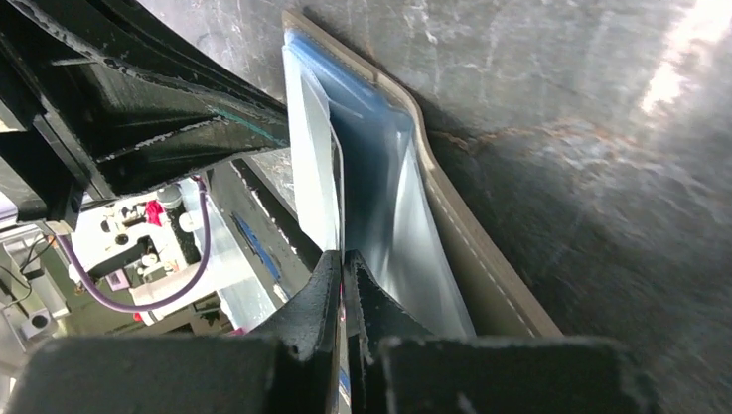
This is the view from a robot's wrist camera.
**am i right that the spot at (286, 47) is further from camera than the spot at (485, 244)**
yep

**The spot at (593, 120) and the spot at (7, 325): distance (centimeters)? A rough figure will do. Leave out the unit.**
100

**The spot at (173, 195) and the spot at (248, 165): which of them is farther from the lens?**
spot at (173, 195)

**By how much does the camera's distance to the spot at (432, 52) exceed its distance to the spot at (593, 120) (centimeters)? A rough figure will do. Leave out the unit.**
3

